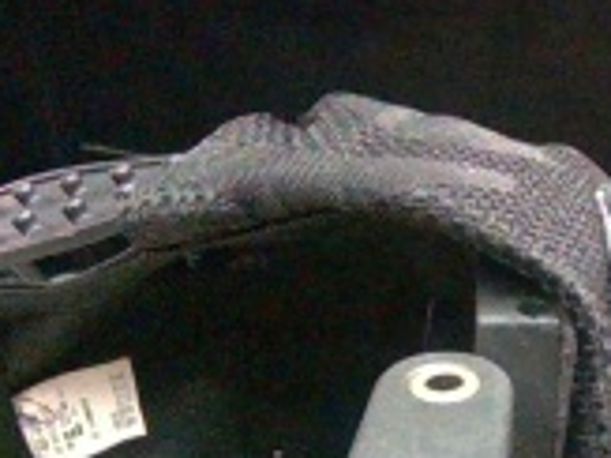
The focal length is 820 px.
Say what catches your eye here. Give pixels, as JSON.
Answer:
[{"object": "cap", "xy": [320, 174]}, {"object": "white label", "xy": [80, 411]}]

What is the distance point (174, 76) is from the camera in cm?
140.3

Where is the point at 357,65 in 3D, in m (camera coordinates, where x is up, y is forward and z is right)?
(0.252, 1.275, 0.085)

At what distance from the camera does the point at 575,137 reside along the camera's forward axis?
3.921ft

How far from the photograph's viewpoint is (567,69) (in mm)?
1150

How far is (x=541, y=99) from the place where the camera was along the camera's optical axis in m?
1.187

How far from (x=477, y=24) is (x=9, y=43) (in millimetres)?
766

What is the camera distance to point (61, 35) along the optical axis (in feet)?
4.715

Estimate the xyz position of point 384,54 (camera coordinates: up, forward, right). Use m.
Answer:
(0.266, 1.249, 0.123)

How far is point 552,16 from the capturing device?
112.5 centimetres

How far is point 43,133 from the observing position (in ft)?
4.960

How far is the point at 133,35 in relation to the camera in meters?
1.392
